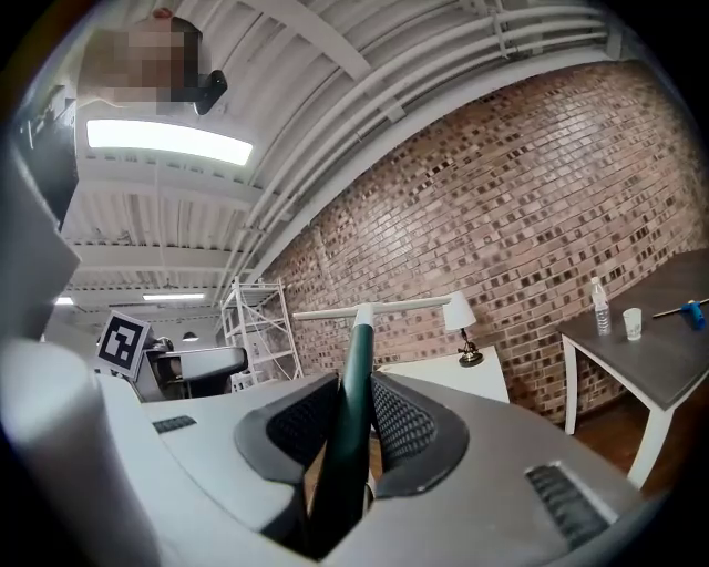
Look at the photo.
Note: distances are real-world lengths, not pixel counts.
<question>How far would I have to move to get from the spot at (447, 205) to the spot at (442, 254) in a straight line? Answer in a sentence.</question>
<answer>The direct distance between the spot at (447, 205) and the spot at (442, 254) works out to 33.6 cm.</answer>
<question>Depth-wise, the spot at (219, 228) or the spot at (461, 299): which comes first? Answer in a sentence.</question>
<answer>Measured from the camera, the closer of the spot at (219, 228) and the spot at (461, 299) is the spot at (461, 299).</answer>
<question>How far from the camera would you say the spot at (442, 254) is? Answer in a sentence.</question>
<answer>Seen from the camera, the spot at (442, 254) lies at a depth of 100.5 cm.</answer>
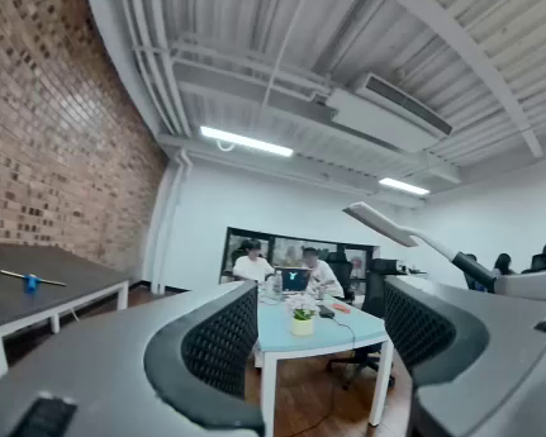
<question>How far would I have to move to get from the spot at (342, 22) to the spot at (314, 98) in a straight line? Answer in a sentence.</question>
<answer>The direct distance between the spot at (342, 22) and the spot at (314, 98) works out to 100.2 cm.</answer>
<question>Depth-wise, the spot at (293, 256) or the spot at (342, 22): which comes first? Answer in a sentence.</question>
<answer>Measured from the camera, the closer of the spot at (293, 256) and the spot at (342, 22) is the spot at (342, 22).</answer>
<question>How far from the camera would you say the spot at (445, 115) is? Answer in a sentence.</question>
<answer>Seen from the camera, the spot at (445, 115) lies at a depth of 163.1 cm.</answer>
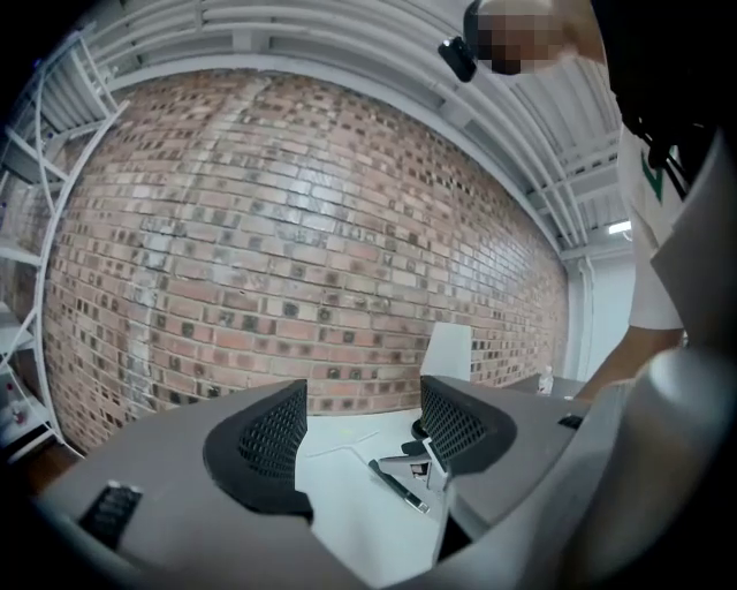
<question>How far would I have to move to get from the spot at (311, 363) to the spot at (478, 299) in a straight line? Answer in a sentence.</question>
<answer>The direct distance between the spot at (311, 363) and the spot at (478, 299) works out to 88.2 cm.</answer>
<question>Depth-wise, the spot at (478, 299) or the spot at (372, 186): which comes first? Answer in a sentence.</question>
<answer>Measured from the camera, the closer of the spot at (478, 299) and the spot at (372, 186) is the spot at (372, 186).</answer>
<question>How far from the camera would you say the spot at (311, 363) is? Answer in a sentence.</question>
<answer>Seen from the camera, the spot at (311, 363) lies at a depth of 52.6 cm.</answer>
